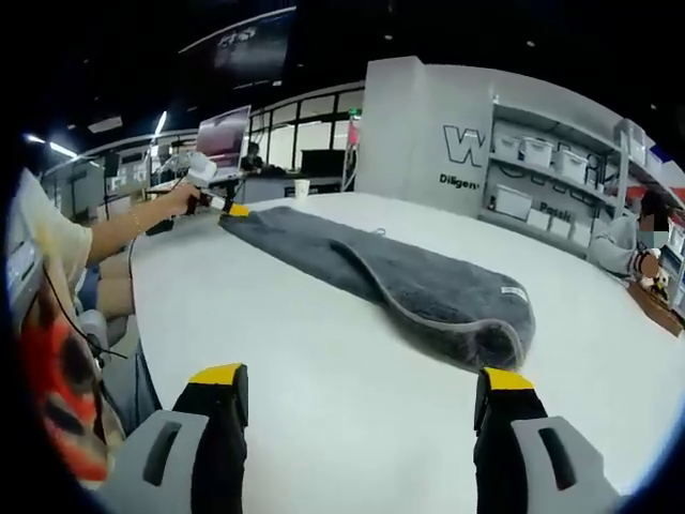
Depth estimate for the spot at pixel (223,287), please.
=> It's 274 millimeters away.
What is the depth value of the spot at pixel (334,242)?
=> 399 millimeters or so.
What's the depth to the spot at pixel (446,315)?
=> Around 230 millimeters.
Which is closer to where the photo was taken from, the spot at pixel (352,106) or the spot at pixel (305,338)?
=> The spot at pixel (305,338) is closer.
